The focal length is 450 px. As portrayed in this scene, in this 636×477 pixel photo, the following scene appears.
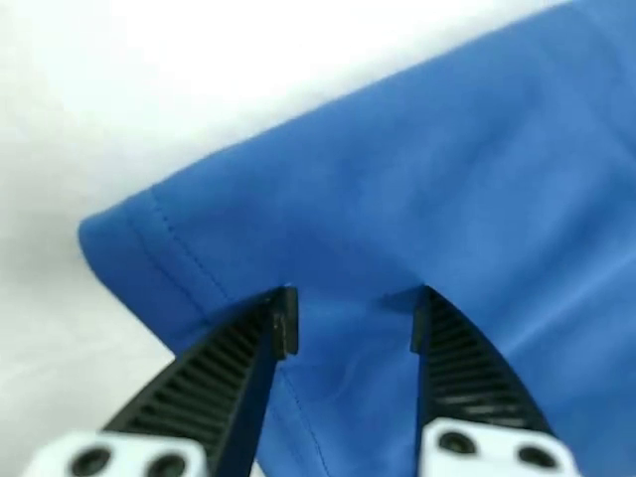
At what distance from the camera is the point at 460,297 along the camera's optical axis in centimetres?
13.7

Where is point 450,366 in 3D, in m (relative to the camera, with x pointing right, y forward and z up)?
(0.028, 0.096, -0.028)

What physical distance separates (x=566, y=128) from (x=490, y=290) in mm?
50

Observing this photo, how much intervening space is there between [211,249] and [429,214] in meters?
0.062

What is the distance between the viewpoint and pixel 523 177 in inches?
4.98

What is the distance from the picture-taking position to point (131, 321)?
0.449ft

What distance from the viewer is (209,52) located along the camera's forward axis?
0.351 feet

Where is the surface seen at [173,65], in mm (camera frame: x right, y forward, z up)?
(-34, 108, 41)

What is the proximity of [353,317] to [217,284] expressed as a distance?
0.042m

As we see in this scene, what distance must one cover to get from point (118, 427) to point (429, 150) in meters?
0.096

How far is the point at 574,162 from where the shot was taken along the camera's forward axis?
126 mm

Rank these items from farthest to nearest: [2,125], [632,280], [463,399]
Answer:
[632,280] → [2,125] → [463,399]

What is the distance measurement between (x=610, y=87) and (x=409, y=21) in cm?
5.7

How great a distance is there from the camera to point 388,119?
11.6cm

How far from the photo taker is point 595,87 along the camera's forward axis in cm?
11.9

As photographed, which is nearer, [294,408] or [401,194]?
[401,194]

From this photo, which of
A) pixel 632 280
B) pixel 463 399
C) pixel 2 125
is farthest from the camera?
pixel 632 280

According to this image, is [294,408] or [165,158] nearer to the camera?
[165,158]

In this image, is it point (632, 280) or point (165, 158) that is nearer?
point (165, 158)

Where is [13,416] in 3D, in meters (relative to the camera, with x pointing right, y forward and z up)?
(-0.104, 0.153, -0.061)

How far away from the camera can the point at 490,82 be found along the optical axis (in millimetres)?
116

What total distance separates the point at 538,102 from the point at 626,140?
0.094ft

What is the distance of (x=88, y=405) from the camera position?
0.501 ft
